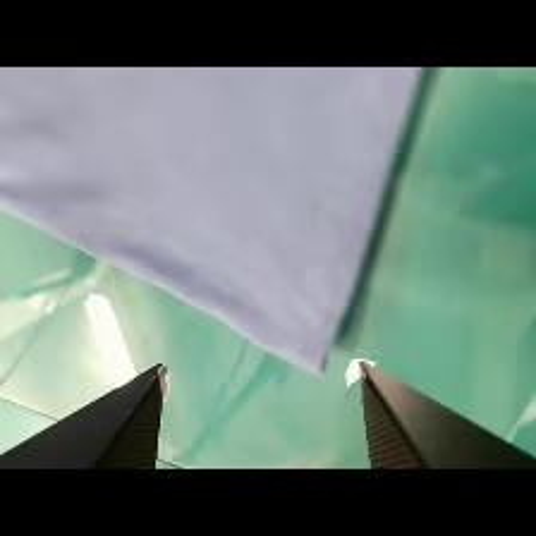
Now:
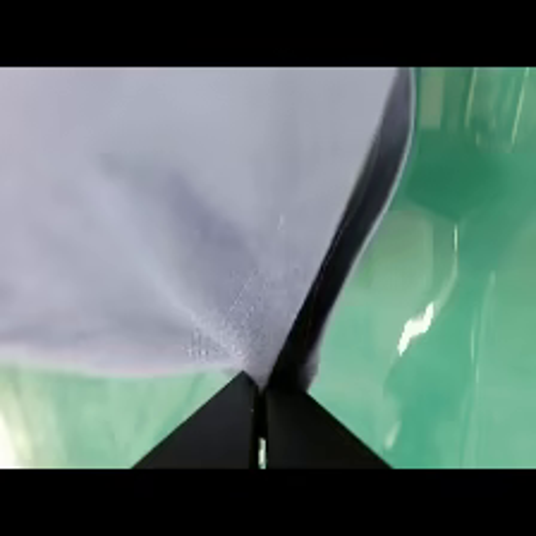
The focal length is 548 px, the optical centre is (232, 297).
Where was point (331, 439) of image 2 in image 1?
on the gripper
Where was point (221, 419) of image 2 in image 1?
on the gripper
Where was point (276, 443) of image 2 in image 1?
on the gripper
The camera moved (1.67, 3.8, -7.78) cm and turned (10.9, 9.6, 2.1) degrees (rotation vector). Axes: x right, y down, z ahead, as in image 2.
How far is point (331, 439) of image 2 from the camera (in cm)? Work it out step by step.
Same point in image 1: it moves with the camera, so can't triangulate
Depth ≈ 11.7 cm
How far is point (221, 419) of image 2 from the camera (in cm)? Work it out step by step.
Same point in image 1: it moves with the camera, so can't triangulate
Depth ≈ 12.5 cm
